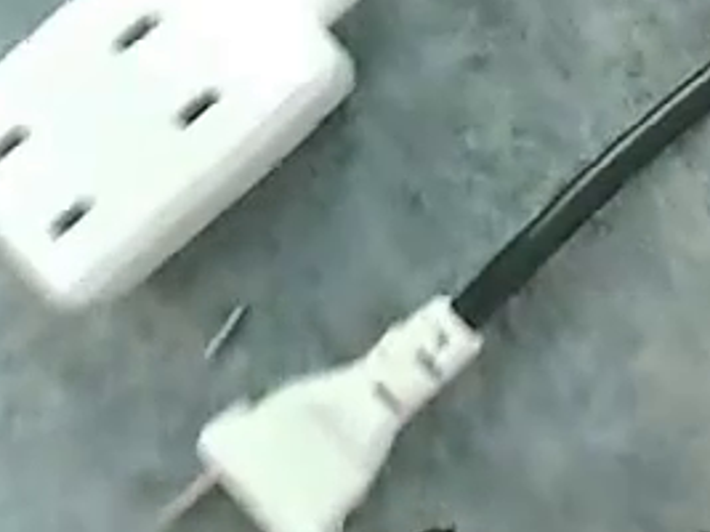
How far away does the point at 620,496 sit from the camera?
172 mm

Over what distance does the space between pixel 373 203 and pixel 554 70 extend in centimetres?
3.3

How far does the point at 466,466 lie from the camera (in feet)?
0.577

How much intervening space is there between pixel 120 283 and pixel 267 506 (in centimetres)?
3.7

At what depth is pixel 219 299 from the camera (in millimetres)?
183

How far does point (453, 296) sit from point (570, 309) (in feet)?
0.057

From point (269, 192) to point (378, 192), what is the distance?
0.053 ft

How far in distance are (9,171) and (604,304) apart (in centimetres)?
8.2

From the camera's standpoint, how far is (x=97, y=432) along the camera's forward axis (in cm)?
18.6

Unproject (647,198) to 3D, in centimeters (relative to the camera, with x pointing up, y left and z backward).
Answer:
(1.0, -4.2, -17.3)

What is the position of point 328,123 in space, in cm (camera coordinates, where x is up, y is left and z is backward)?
(2.1, 0.4, -18.2)

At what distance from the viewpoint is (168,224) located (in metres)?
0.167

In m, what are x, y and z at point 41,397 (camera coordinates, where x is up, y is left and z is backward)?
(-0.020, 0.046, -0.187)

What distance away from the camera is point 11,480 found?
7.38 inches

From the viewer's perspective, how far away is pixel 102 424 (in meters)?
0.186

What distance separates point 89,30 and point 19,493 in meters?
0.069

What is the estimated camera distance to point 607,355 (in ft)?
0.567

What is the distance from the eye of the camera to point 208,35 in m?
0.165
